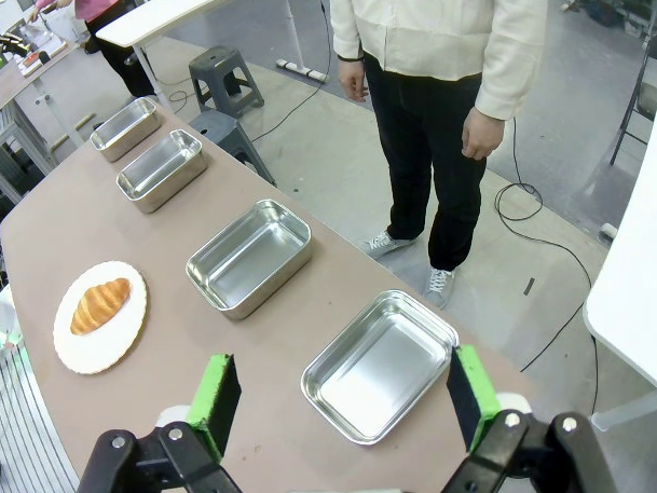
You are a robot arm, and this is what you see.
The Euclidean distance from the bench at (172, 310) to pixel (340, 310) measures 11.0 in.
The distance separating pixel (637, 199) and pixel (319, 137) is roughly 69.9 in.
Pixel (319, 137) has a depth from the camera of 84.6 in.
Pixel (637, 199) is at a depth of 22.8 in.
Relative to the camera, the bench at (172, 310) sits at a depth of 23.7 in.
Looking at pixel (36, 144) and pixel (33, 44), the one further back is pixel (36, 144).
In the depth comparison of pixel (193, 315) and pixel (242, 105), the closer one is pixel (193, 315).
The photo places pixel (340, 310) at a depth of 22.0 in.
